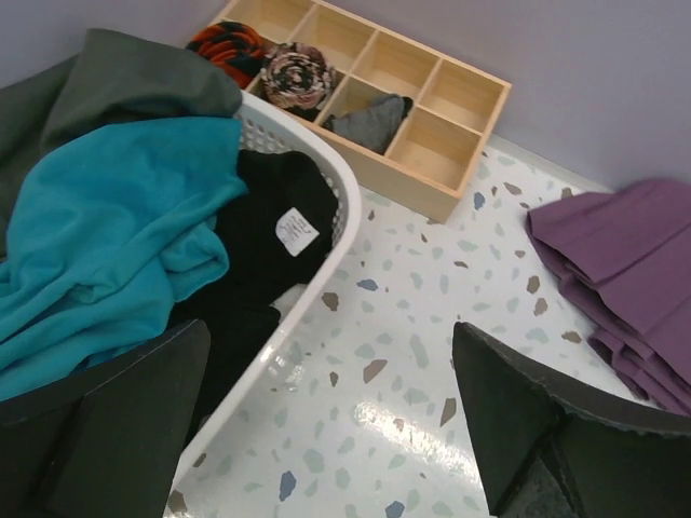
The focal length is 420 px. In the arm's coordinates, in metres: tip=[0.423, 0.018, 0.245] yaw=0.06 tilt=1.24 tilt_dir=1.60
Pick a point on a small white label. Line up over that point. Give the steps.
Small white label: pixel (296, 232)
Where the gripper would land: (318, 394)
Offset right in the image ≈ -0.021 m
Offset up in the image ≈ 0.114 m
Image right, in the arm's axes = (cos(yaw), sin(yaw)) = (cos(0.06), sin(0.06)) = (0.998, 0.060)
Image up, in the arm's axes = (-sin(yaw), cos(yaw)) = (-0.060, 0.998)
Move = offset right × image right + offset up × image up = -0.021 × (0.998, 0.060) + 0.114 × (-0.060, 0.998) = (-0.028, 0.113) m
Goal = tip + move = (0.423, 0.018) + (-0.028, 0.113) = (0.395, 0.131) m
Distance to move = √((-0.028)² + 0.113²) = 0.116 m
Lined up already (within 0.02 m)? 0.116 ≥ 0.02, so no
